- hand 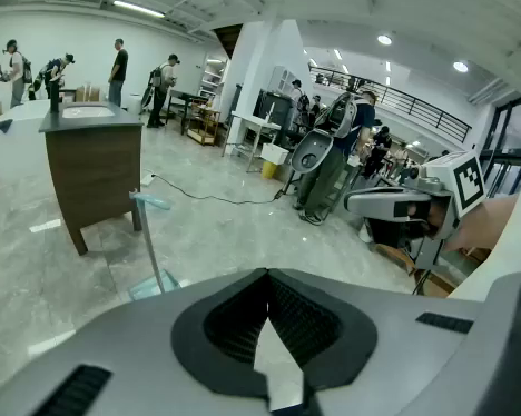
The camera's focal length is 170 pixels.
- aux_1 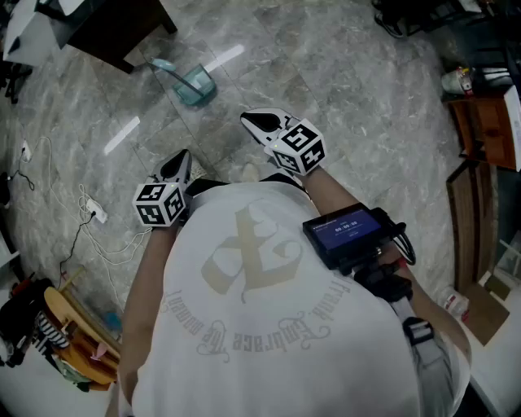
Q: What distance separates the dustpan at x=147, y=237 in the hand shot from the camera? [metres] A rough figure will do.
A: Approximately 0.4 metres
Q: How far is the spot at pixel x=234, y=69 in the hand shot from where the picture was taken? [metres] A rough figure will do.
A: Approximately 2.7 metres
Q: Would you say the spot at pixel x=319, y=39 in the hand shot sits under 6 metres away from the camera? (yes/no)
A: Yes
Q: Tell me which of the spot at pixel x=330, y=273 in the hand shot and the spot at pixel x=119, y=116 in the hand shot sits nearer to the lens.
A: The spot at pixel x=119, y=116 in the hand shot
